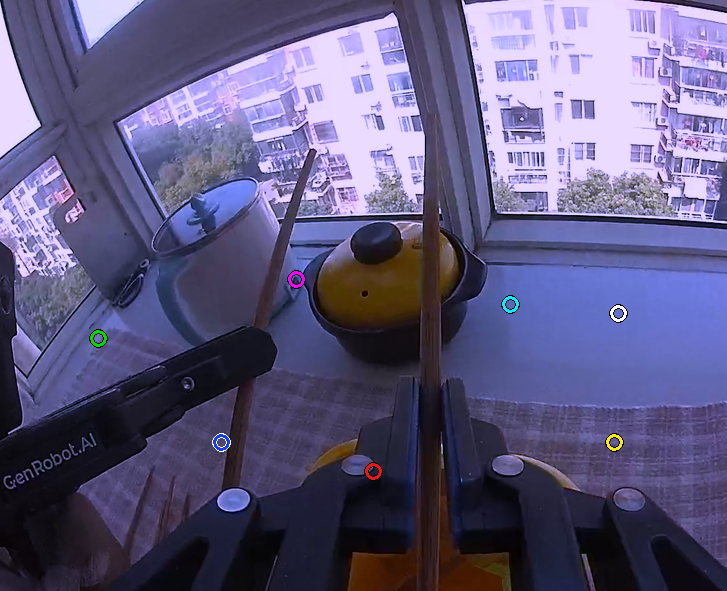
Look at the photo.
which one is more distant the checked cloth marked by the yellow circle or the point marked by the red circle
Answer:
the checked cloth marked by the yellow circle
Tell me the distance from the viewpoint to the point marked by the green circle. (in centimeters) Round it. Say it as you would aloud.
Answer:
sixty-six centimetres
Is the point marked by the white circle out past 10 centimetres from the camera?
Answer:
yes
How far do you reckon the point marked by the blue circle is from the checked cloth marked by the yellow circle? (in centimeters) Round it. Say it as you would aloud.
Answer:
thirty-nine centimetres
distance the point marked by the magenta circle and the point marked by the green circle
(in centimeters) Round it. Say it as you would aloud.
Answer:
forty-six centimetres
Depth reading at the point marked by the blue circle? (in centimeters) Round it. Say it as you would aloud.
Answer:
forty centimetres
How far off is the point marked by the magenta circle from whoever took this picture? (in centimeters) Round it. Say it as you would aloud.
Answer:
fifty-five centimetres
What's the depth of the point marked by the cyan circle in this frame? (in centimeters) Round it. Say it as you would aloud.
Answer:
forty-two centimetres
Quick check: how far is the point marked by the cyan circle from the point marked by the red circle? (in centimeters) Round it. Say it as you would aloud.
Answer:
thirty-eight centimetres
